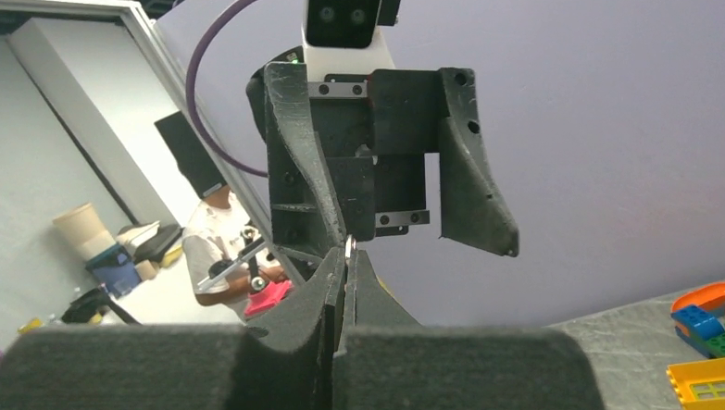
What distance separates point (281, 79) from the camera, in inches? 8.2 inches
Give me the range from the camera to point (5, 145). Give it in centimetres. 257.3 centimetres
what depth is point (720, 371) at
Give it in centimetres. 55.5 centimetres
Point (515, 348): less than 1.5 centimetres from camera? no
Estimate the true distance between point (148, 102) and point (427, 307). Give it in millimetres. 3286 millimetres
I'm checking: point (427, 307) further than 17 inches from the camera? yes
